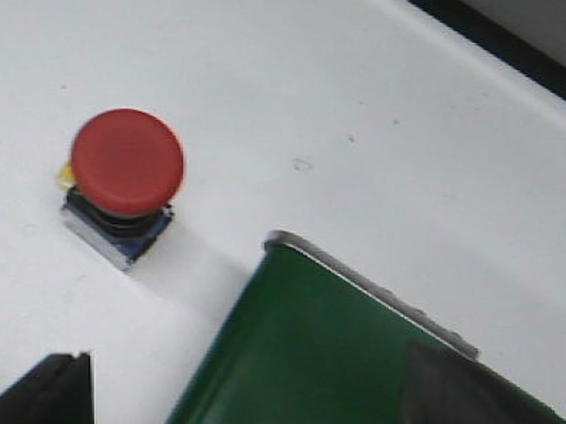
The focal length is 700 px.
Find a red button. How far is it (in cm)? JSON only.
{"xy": [126, 154], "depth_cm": 23.7}
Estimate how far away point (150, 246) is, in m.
0.299
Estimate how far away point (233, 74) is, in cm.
34.1
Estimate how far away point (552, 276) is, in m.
0.339
